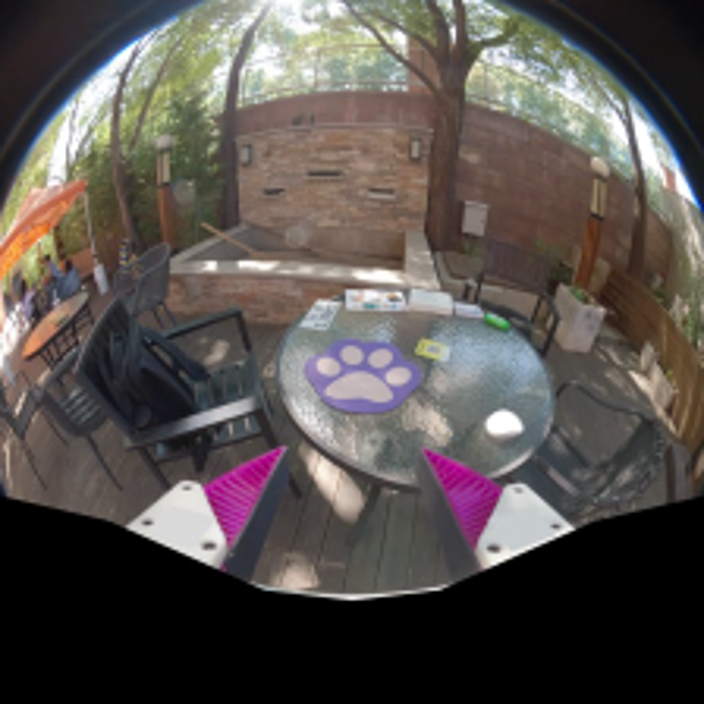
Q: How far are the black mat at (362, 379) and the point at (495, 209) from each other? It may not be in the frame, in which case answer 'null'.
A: null
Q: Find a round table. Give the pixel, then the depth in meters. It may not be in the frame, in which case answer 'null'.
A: (473, 425), 0.53 metres
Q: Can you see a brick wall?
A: Yes.
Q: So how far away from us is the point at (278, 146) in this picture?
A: That's 2.75 metres.
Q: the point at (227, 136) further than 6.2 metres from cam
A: No.
